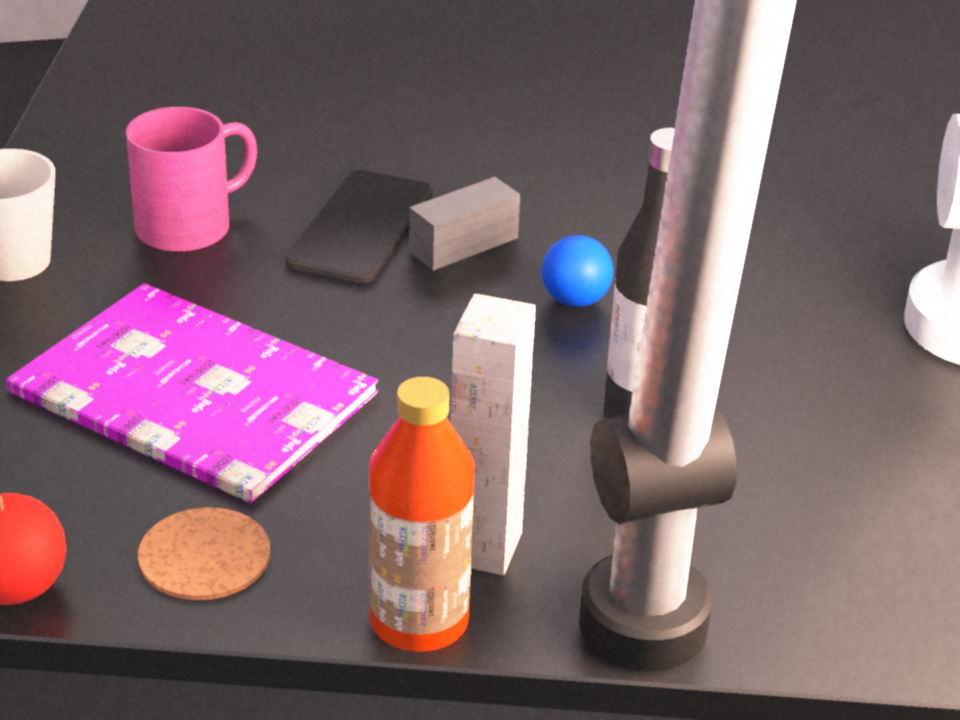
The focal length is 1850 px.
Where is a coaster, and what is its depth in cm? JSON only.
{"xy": [204, 553], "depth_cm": 122.3}
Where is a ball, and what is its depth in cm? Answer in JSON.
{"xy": [577, 271], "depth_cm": 143.9}
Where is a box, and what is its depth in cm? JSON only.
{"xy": [494, 419], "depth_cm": 114.7}
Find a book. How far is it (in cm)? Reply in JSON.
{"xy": [195, 390], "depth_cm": 135.5}
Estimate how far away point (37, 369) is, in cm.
136.9
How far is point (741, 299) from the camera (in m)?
1.494
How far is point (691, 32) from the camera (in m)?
0.905
